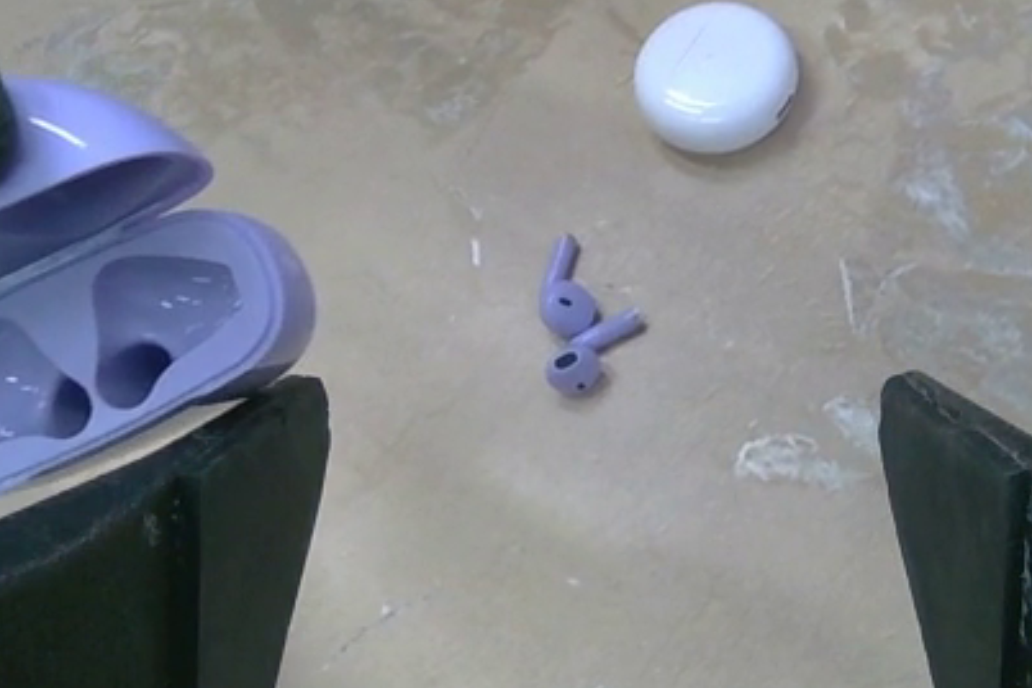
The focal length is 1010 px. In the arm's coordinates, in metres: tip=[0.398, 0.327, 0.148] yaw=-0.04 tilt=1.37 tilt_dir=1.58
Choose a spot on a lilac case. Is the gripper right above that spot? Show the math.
Lilac case: pixel (75, 311)
Going straight down, the gripper lands at: (727, 570)
Error right in the picture: about -0.043 m
Error up in the picture: about -0.009 m (as if seen from straight overhead; perspective puts the point's pixel above the landing spot)
Picture right, in the arm's axes = (cos(yaw), sin(yaw)) = (cos(-0.04), sin(-0.04)) = (0.999, -0.040)
Picture up, in the arm's axes = (-sin(yaw), cos(yaw)) = (0.040, 0.999)
Move = error right * picture right + error up * picture up = -0.043 * (0.999, -0.040) + (-0.009) * (0.040, 0.999) = (-0.043, -0.007) m
Target = tip + move = (0.398, 0.327) + (-0.043, -0.007) = (0.355, 0.320) m
Length of the move = sqrt((-0.043)^2 + (-0.007)^2) = 0.044 m
Lined up (within 0.02 m)? 0.044 >= 0.02, so no
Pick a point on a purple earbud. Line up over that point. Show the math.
Purple earbud: pixel (573, 370)
Going straight down, the gripper lands at: (727, 570)
Error right in the picture: about -0.038 m
Error up in the picture: about 0.053 m
Picture right, in the arm's axes = (cos(yaw), sin(yaw)) = (cos(-0.04), sin(-0.04)) = (0.999, -0.040)
Picture up, in the arm's axes = (-sin(yaw), cos(yaw)) = (0.040, 0.999)
Move = error right * picture right + error up * picture up = -0.038 * (0.999, -0.040) + 0.053 * (0.040, 0.999) = (-0.036, 0.054) m
Target = tip + move = (0.398, 0.327) + (-0.036, 0.054) = (0.362, 0.381) m
Length of the move = sqrt((-0.036)^2 + 0.054^2) = 0.065 m
Lined up before the move (within 0.02 m)? 0.065 >= 0.02, so no
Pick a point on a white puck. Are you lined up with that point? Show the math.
White puck: pixel (714, 75)
Going straight down, the gripper lands at: (727, 570)
Error right in the picture: about 0.007 m
Error up in the picture: about 0.137 m
Picture right, in the arm's axes = (cos(yaw), sin(yaw)) = (cos(-0.04), sin(-0.04)) = (0.999, -0.040)
Picture up, in the arm's axes = (-sin(yaw), cos(yaw)) = (0.040, 0.999)
Move = error right * picture right + error up * picture up = 0.007 * (0.999, -0.040) + 0.137 * (0.040, 0.999) = (0.012, 0.137) m
Target = tip + move = (0.398, 0.327) + (0.012, 0.137) = (0.410, 0.464) m
Length of the move = sqrt(0.012^2 + 0.137^2) = 0.138 m
Lined up (within 0.02 m)? 0.138 >= 0.02, so no
